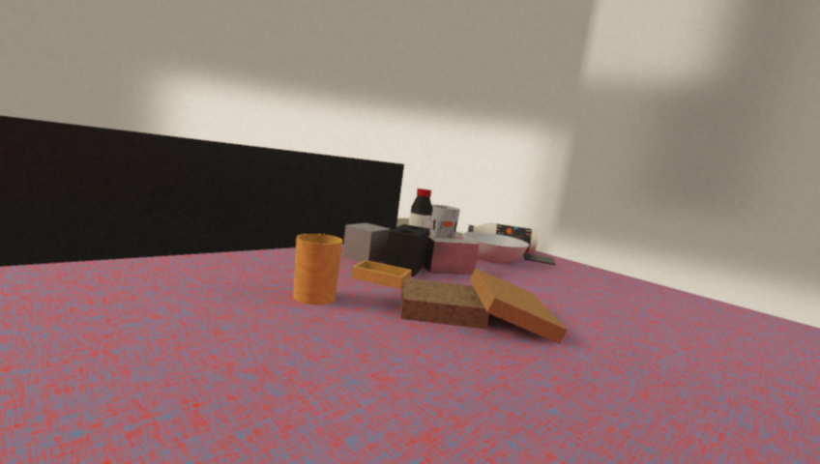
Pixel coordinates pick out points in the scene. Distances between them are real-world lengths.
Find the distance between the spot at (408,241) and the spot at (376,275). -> 83 millimeters
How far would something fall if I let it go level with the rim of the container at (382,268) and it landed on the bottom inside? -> 14 millimeters
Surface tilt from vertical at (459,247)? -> 2°
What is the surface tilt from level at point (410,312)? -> 90°
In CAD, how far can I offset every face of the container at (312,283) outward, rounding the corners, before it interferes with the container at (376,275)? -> 75 millimeters
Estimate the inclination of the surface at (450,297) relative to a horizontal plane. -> 0°
